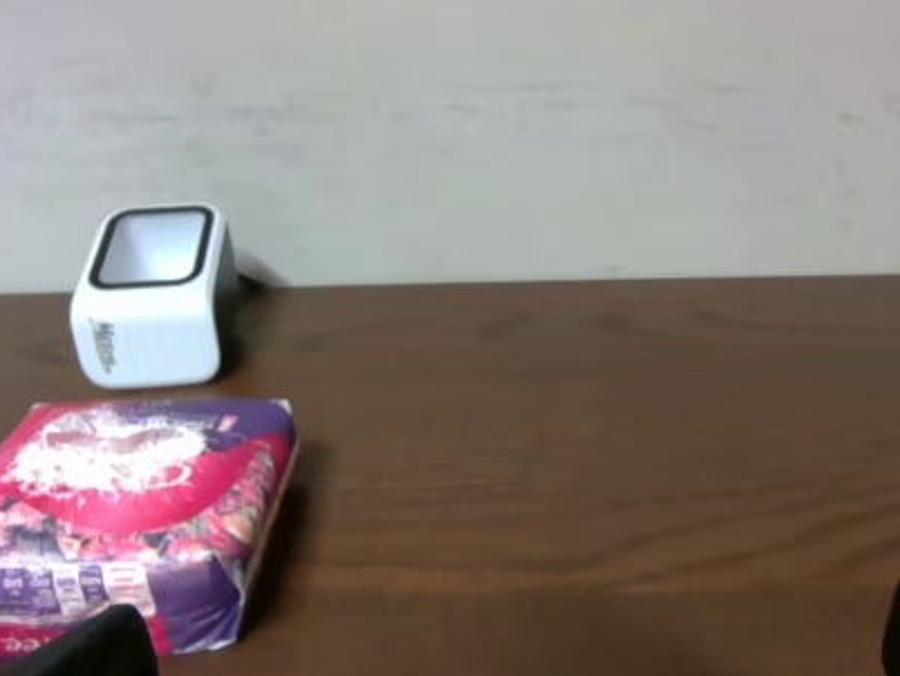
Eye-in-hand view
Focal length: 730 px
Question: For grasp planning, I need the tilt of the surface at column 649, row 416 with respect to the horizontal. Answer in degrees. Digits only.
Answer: 0

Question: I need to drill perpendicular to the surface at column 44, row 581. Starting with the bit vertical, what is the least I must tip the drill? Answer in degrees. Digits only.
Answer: 78

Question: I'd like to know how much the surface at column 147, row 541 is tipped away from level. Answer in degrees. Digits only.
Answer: 12

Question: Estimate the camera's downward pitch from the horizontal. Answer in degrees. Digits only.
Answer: 27

